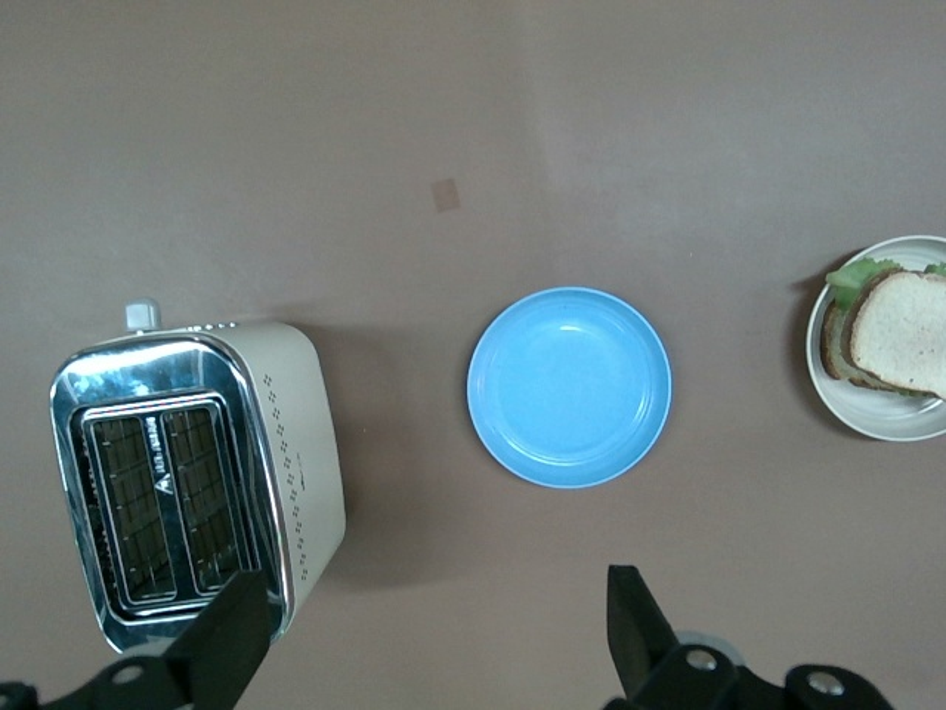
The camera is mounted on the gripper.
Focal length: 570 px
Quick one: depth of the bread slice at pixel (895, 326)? 523mm
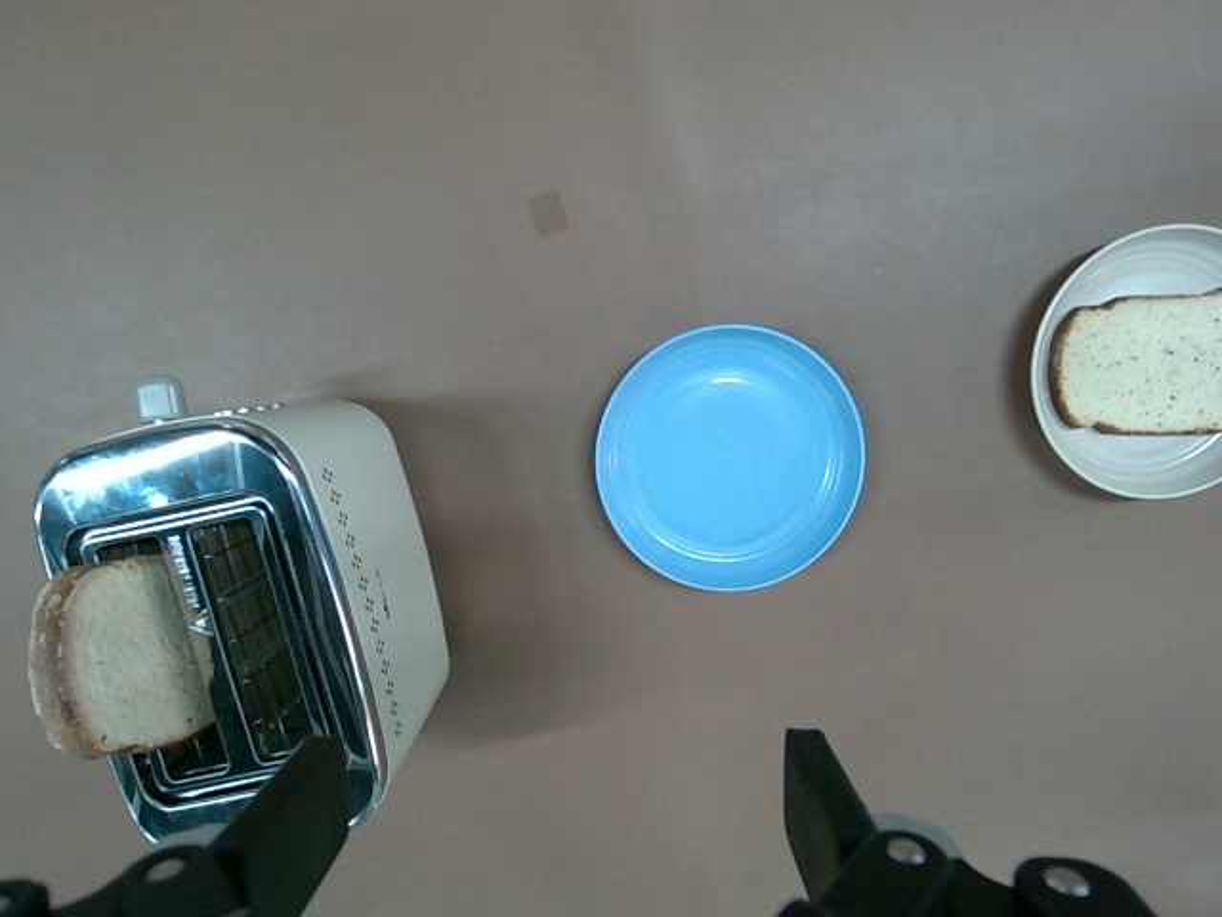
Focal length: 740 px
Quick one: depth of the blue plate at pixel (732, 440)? 559mm
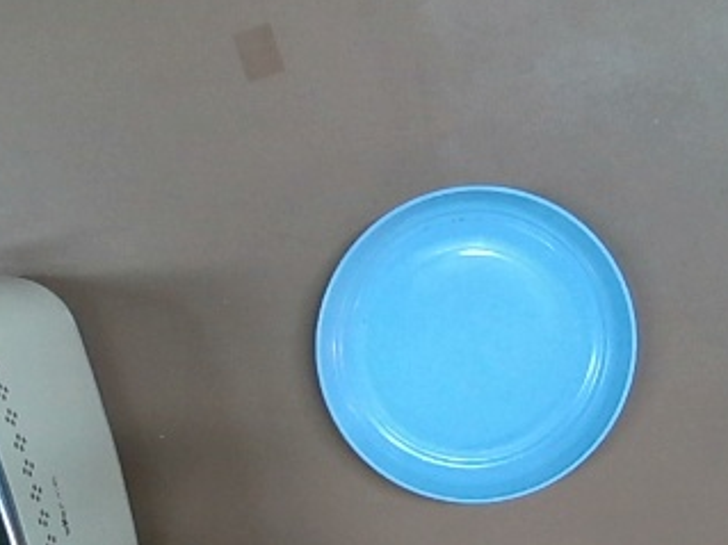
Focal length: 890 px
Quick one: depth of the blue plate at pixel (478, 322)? 561mm
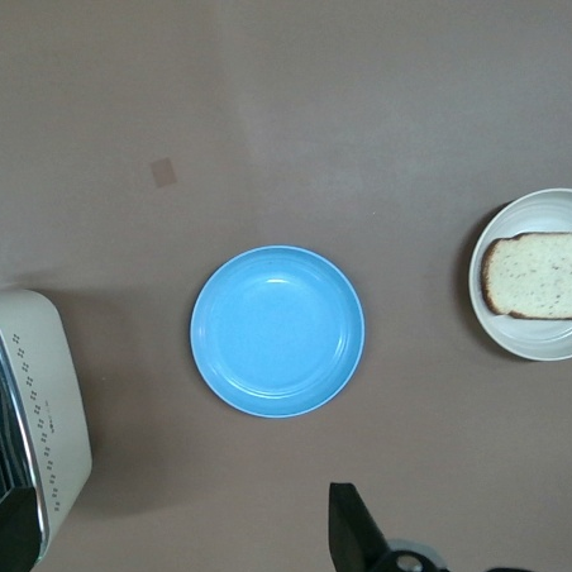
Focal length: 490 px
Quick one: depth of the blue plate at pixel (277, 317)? 574mm
